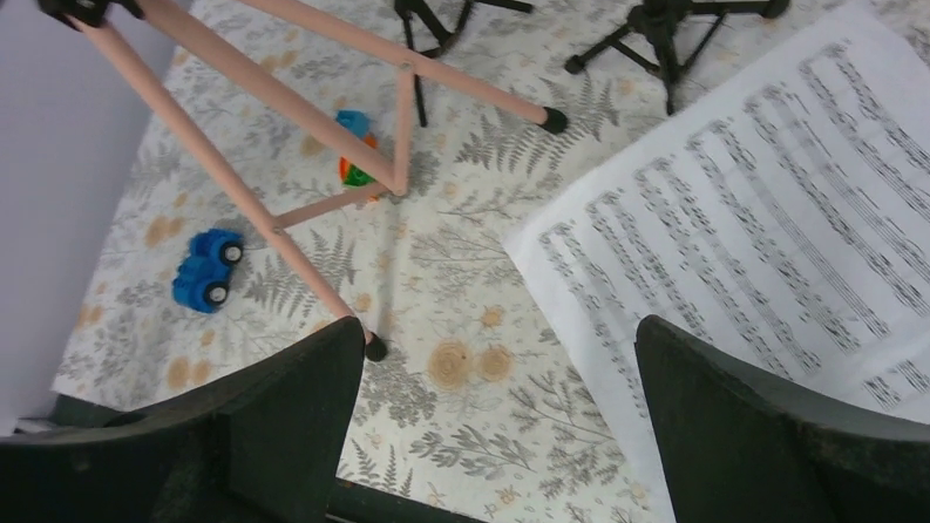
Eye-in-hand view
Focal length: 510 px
1. In this photo, with respect to the page @ 781,224, does the floral cloth @ 481,439 appear left or right?
Left
2. Is the black stand post @ 667,5 currently to the right of your hand? (Y/N)
Y
3. Tell me if the floral cloth @ 481,439 is up or down from the page @ 781,224 in this photo.
Down
4. To be placed on the black stand post @ 667,5, does the page @ 781,224 have to go down or up in the frame?
Up
